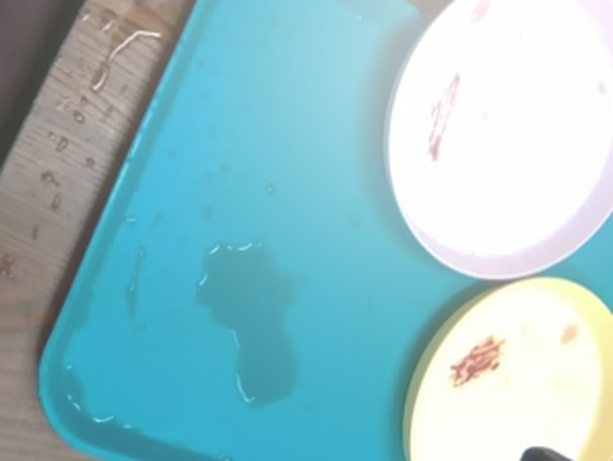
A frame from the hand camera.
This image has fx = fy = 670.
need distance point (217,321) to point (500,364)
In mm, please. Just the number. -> 211
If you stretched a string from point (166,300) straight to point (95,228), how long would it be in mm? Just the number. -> 61
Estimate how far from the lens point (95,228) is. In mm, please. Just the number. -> 333
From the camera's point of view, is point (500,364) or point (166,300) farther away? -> point (500,364)
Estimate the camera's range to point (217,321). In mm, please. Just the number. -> 384
